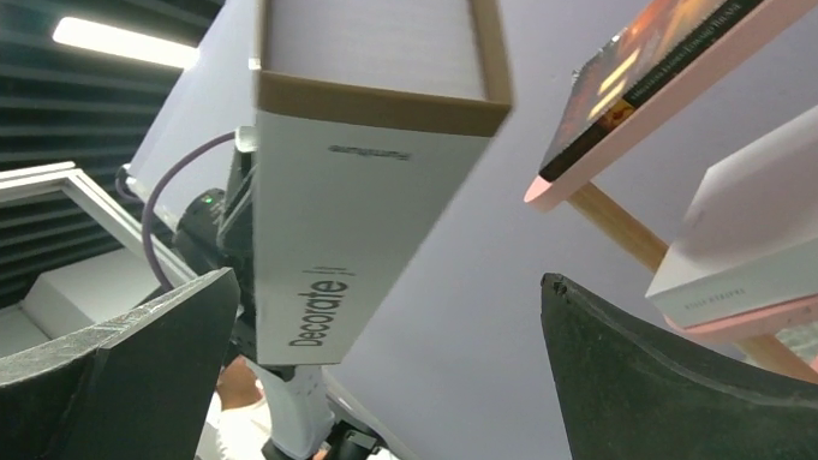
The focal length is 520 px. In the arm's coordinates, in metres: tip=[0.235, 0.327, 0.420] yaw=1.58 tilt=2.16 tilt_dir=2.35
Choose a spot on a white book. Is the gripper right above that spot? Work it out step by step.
White book: pixel (793, 226)
Going straight down, the gripper lands at: (384, 282)
Error right in the image ≈ 0.190 m
Error up in the image ≈ 0.179 m
Image right, in the arm's axes = (cos(yaw), sin(yaw)) = (cos(1.58), sin(1.58)) = (-0.009, 1.000)
Image up, in the arm's axes = (-sin(yaw), cos(yaw)) = (-1.000, -0.009)
Move = error right · image right + error up · image up = 0.190 · (-0.009, 1.000) + 0.179 · (-1.000, -0.009) = (-0.181, 0.188) m
Goal = tip + move = (0.235, 0.327) + (-0.181, 0.188) = (0.054, 0.515) m
Distance to move = √((-0.181)² + 0.188²) = 0.261 m
Lined up (within 0.02 m)? 0.261 ≥ 0.02, so no
